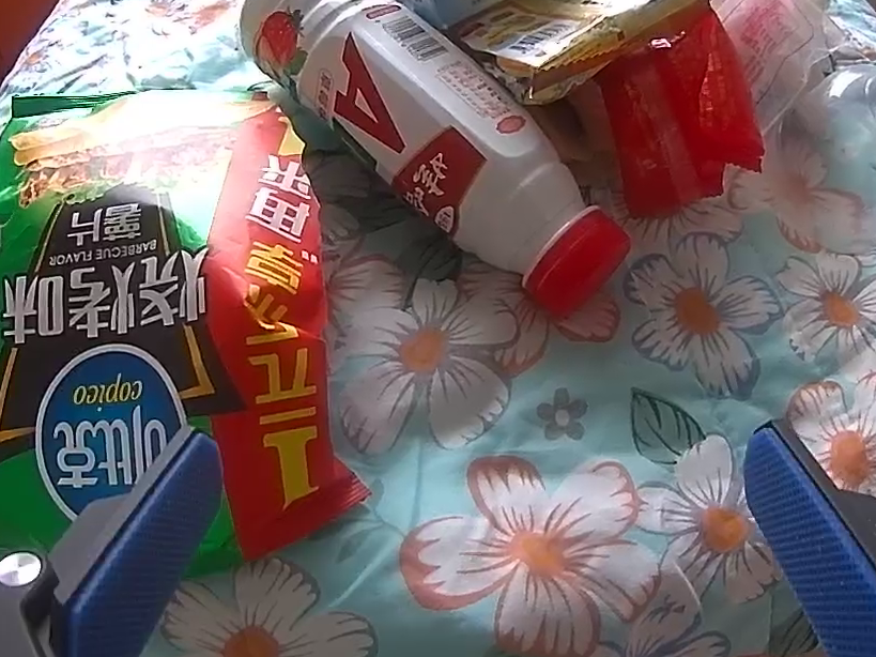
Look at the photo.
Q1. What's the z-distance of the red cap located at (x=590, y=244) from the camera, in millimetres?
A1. about 228 mm

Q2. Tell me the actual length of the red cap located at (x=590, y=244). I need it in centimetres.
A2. about 4 cm

